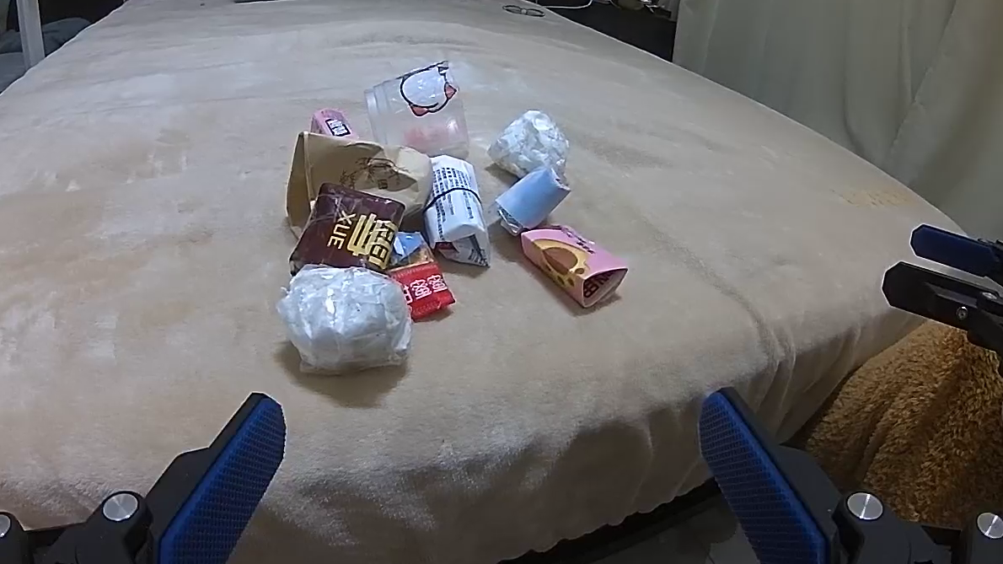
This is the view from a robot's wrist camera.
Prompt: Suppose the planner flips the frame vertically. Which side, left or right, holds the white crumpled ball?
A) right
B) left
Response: B

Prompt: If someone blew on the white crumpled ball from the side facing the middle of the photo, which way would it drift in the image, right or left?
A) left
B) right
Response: A

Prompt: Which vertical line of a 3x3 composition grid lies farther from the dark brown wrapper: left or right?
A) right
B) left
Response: A

